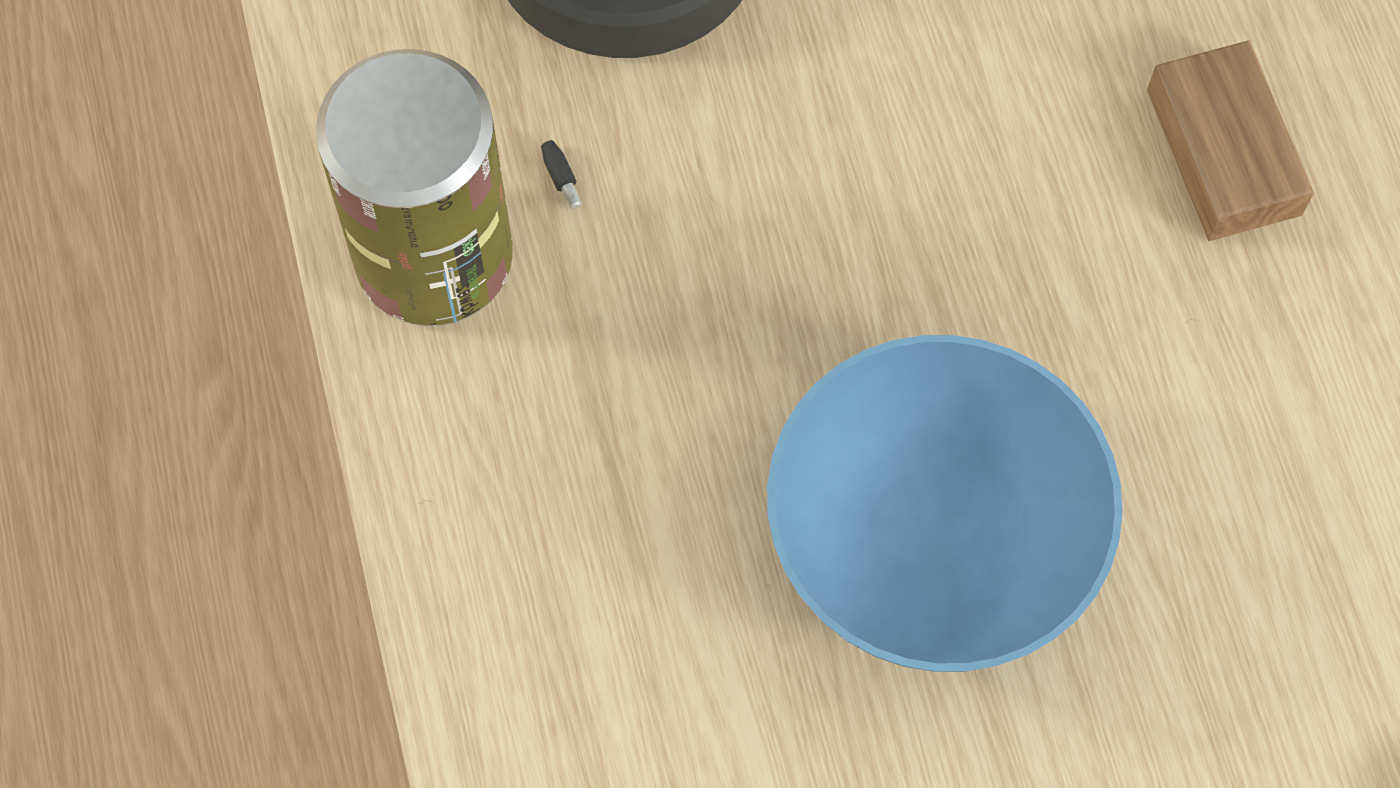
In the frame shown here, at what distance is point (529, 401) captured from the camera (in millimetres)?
1045

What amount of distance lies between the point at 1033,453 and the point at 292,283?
1151mm

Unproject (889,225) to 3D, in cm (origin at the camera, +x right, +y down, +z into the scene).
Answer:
(7.9, -7.1, 107.4)

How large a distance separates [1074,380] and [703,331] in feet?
0.503

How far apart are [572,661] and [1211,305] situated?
0.993 ft

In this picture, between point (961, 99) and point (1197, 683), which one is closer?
point (1197, 683)

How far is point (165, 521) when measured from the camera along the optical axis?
1.997 m

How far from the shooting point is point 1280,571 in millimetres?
1020

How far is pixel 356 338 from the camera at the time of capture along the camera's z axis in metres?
1.055

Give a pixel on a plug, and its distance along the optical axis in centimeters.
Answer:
(560, 173), 107.3 centimeters

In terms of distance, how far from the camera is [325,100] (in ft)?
3.153

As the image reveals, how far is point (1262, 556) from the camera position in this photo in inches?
40.25

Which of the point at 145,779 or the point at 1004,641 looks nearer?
the point at 1004,641

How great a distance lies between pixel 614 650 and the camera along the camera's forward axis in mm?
1008

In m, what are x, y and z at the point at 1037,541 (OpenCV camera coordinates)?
(0.134, 0.058, 1.016)

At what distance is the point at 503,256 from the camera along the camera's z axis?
3.413ft

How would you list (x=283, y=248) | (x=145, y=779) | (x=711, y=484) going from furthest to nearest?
1. (x=283, y=248)
2. (x=145, y=779)
3. (x=711, y=484)

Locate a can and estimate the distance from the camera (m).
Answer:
(417, 185), 0.945 m

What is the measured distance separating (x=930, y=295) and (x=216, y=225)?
1140mm
